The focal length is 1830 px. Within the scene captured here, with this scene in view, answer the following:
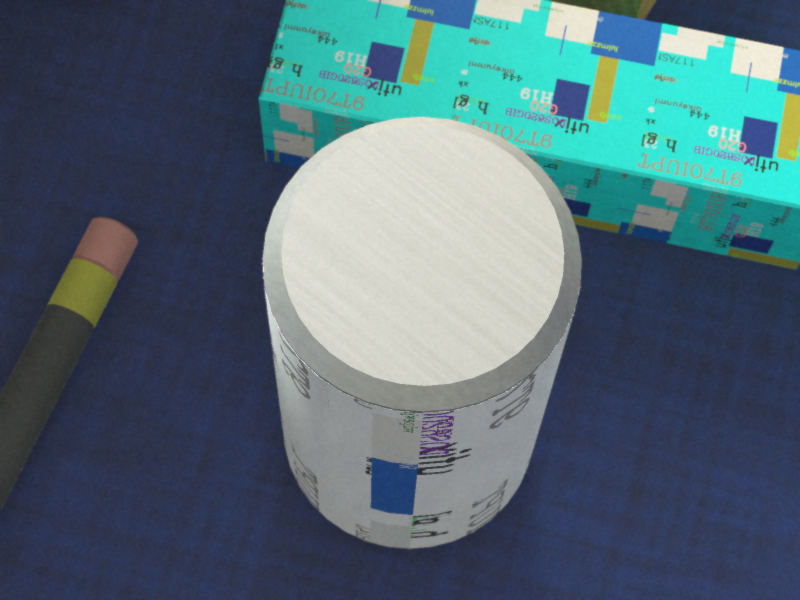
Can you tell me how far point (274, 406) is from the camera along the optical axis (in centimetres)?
49.0

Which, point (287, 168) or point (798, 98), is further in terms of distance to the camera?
point (287, 168)

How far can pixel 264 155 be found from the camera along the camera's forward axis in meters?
0.518

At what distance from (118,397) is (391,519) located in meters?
0.090

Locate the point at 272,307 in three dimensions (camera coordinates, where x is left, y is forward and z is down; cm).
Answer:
(2.6, 37.4, 0.2)

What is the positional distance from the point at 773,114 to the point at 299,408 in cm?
16.0

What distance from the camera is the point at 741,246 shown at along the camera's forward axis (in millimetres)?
501

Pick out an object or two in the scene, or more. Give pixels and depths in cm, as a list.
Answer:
- can [417, 325]: 36.9 cm

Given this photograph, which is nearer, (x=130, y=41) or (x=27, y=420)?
(x=27, y=420)

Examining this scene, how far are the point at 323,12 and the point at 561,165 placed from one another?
0.076 meters

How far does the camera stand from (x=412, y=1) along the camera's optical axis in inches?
19.39

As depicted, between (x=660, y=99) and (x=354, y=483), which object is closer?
(x=354, y=483)

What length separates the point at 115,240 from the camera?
0.493 m

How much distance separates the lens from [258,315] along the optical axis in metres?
0.500

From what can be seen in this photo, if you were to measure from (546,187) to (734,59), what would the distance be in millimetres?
128

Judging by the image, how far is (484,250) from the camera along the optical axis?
0.375 metres

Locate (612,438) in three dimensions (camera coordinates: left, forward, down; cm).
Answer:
(-5.7, 48.9, 3.7)

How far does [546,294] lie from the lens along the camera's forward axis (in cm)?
37.2
